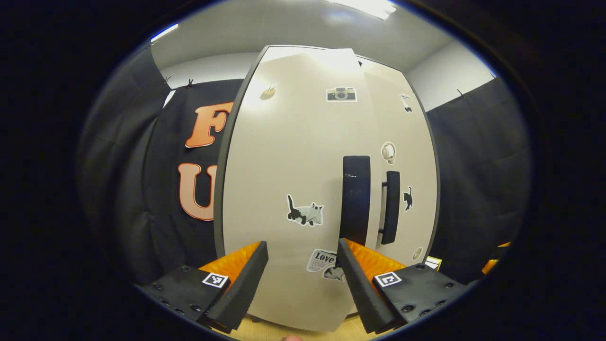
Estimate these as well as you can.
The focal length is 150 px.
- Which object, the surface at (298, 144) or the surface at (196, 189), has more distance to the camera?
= surface at (196, 189)
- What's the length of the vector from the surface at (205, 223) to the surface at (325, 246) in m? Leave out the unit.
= 0.762
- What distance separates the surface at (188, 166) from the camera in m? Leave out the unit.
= 0.661
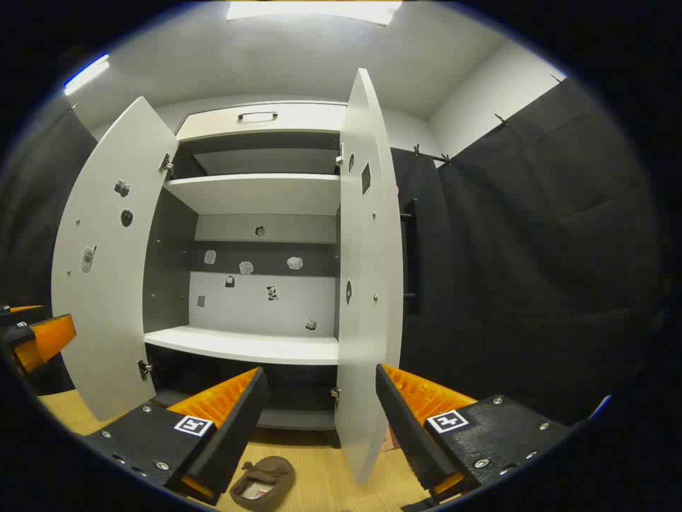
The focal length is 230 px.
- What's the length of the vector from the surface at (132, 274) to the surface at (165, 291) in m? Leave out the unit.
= 0.176
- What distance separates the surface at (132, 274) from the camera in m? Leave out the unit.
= 0.341
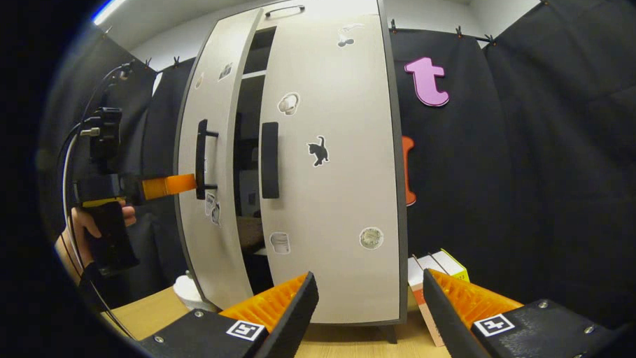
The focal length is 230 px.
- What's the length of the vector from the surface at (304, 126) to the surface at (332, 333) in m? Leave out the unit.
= 0.645
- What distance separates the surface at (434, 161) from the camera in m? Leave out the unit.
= 0.757
